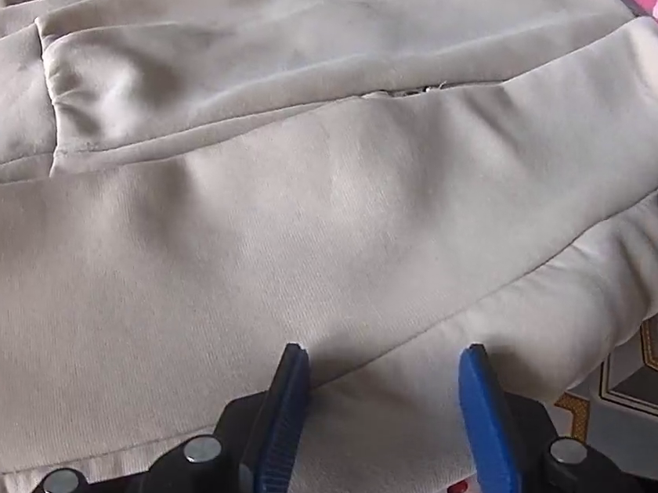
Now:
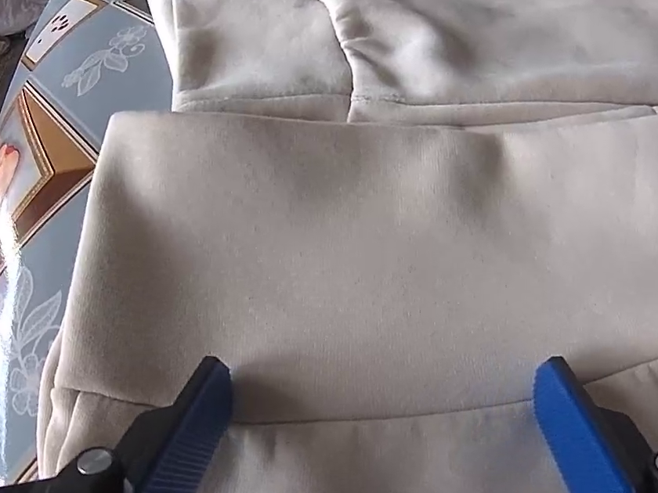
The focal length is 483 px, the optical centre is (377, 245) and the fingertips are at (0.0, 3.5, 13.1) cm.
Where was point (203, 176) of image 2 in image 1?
out of view
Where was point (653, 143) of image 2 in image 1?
[349, 129]
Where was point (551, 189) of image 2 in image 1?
[236, 203]
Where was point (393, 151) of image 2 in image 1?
[76, 198]
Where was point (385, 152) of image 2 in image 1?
[68, 201]
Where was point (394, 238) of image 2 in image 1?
[82, 284]
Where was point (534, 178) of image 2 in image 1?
[218, 195]
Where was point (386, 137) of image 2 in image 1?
[68, 185]
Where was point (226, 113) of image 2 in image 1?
out of view
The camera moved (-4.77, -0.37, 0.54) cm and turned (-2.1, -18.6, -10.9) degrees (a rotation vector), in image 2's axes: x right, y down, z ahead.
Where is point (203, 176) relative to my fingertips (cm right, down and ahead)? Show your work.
In image 1: out of view, so can't triangulate
Estimated depth ≈ 13.5 cm
Right of the camera ≈ -5.1 cm
Down from the camera ≈ -2.1 cm
Offset = (right, down, depth) - fingertips = (-5.1, -2.1, 13.5) - (0.0, 3.5, 13.1) = (-5.1, -5.6, 0.4) cm
Between the fingers? no
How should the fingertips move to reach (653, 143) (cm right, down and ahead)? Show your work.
In image 1: (349, 129)
Lens distortion: too large to triangulate
Estimated depth ≈ 15.5 cm
Right of the camera ≈ 10.2 cm
Down from the camera ≈ -3.8 cm
Offset = (right, down, depth) - fingertips = (10.2, -3.8, 15.5) - (0.0, 3.5, 13.1) = (10.2, -7.3, 2.4) cm
Between the fingers? no
